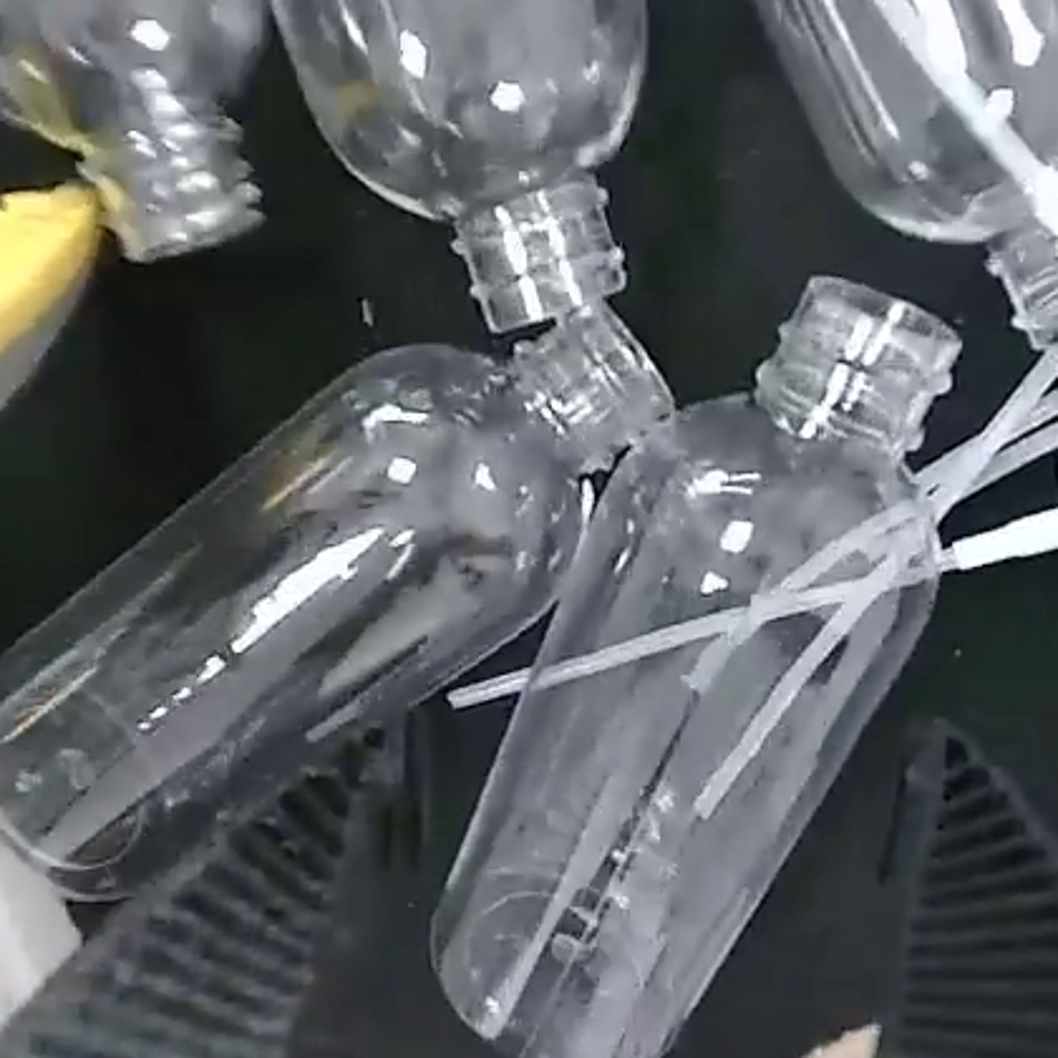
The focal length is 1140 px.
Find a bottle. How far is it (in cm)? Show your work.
Pixel: (396, 530)
Endpoints: (227, 471), (410, 705)
Size in pixels = √((410 - 227)² + (705 - 471)²) = 297 px
Physical size ≈ 4.6 cm
Distance = focal length · physical size / size in pixels = 1140 · 4.6 / 297 = 17.7 cm
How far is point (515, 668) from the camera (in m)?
0.184
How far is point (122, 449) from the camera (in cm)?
18.1
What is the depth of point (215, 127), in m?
0.145
